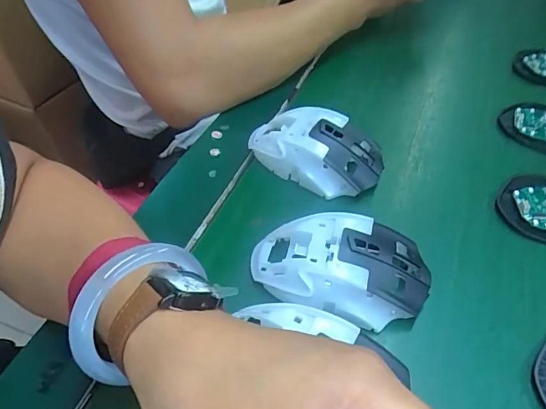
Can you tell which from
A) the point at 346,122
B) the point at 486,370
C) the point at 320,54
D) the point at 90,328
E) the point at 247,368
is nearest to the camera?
the point at 247,368

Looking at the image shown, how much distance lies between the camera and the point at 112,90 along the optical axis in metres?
0.56

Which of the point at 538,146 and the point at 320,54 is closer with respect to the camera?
the point at 538,146

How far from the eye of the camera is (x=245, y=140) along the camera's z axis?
378 mm

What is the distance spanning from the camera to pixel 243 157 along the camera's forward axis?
371 mm

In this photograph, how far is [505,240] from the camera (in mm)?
306

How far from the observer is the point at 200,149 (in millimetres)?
377

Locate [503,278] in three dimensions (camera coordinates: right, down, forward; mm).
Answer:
(162, 52, 283)

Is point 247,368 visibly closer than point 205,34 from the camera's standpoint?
Yes

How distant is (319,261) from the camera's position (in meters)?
0.26

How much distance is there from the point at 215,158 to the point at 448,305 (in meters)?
0.22

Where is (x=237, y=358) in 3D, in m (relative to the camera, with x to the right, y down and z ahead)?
(-0.012, 0.052, 0.142)

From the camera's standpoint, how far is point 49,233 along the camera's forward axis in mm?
243

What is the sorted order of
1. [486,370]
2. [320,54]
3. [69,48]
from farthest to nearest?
[69,48], [320,54], [486,370]

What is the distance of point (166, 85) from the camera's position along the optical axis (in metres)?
0.37

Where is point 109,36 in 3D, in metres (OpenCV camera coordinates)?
(-0.137, -0.142, 0.364)

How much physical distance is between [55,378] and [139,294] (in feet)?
0.41

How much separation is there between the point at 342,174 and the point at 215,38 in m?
0.16

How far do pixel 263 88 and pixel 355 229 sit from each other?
0.669ft

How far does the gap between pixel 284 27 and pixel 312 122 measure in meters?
0.11

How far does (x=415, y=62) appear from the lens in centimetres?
50.3

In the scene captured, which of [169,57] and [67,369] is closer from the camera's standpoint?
[67,369]

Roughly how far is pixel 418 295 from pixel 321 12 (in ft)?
0.95
